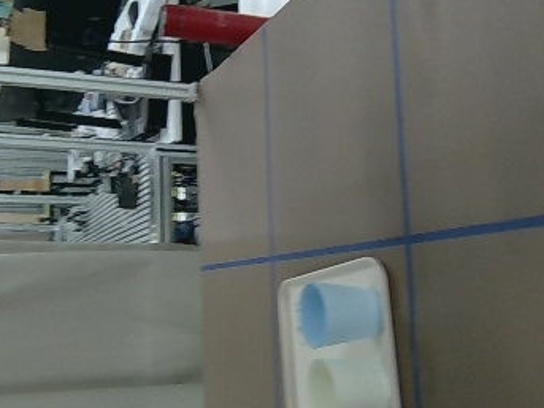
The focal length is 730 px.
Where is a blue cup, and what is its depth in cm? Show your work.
Position in the image: (341, 313)
Edges: (300, 315), (381, 315)
Apparent span = 381 - 300 = 81 px
Real span: about 9.9 cm
Distance from the camera = focal length * real span / apparent span = 730 * 9.9 / 81 = 89.2 cm
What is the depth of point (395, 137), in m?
0.85
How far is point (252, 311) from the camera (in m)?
1.26
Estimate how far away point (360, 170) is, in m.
0.93
